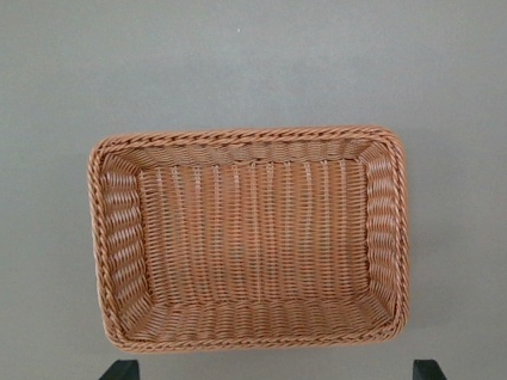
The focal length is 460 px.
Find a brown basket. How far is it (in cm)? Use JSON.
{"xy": [240, 238], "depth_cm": 56.5}
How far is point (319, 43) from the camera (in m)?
0.55
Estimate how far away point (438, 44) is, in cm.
55.1
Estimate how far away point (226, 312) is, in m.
0.56
